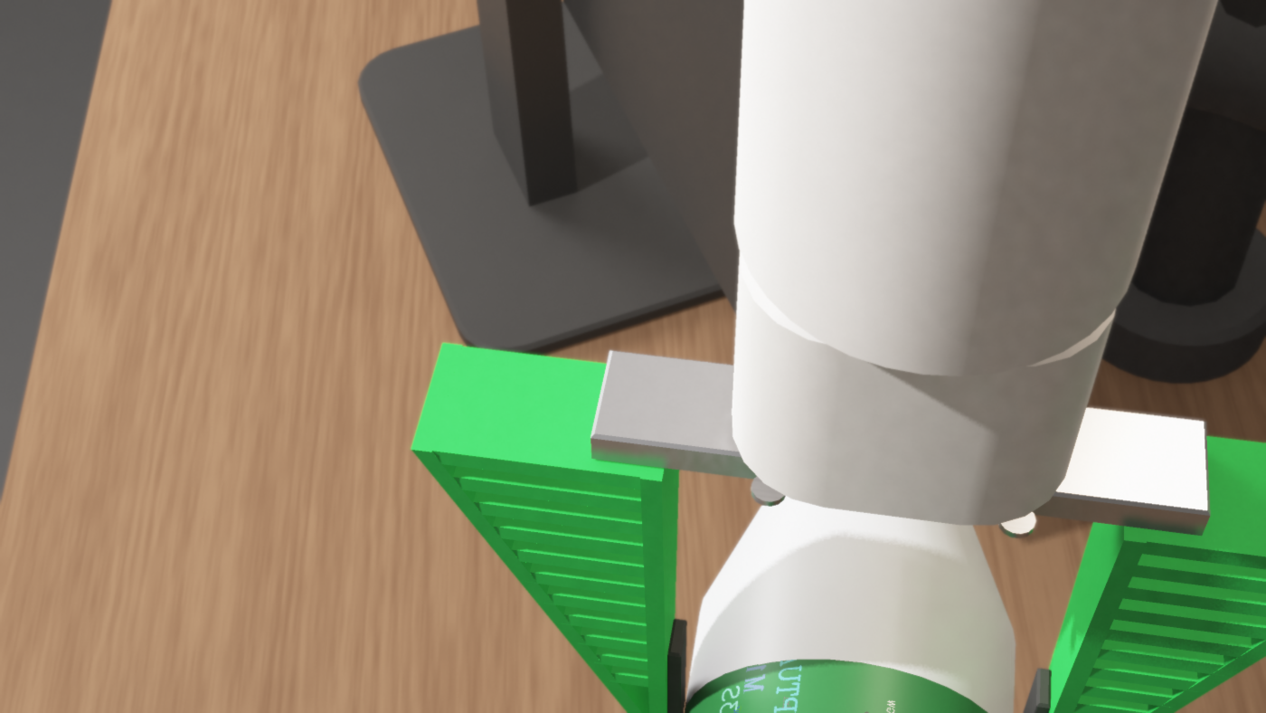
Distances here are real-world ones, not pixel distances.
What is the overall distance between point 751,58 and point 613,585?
11.6cm

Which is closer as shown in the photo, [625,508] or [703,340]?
[625,508]

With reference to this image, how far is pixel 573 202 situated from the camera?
0.87 m

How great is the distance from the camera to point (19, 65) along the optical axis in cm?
185.4

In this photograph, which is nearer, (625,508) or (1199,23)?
(1199,23)

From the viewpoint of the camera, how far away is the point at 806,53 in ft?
0.59

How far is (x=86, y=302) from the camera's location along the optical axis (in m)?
0.85

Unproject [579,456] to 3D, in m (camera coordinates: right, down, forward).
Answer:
(-0.008, 0.014, 0.260)

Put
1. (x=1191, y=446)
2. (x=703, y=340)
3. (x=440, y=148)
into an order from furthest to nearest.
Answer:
(x=440, y=148) → (x=703, y=340) → (x=1191, y=446)

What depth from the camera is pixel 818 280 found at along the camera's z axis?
20.2 cm

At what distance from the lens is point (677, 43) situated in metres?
0.64

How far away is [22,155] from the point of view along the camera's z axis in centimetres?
177.3

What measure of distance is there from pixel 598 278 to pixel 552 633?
0.18 meters

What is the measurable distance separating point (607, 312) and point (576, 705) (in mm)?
195

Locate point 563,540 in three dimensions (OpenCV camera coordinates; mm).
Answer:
(-11, 28, 277)

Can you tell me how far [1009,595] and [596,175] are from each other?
29.2cm

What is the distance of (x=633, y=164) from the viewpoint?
0.89 m

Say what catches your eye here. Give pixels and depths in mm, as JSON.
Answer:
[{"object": "monitor", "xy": [551, 205], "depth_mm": 871}]
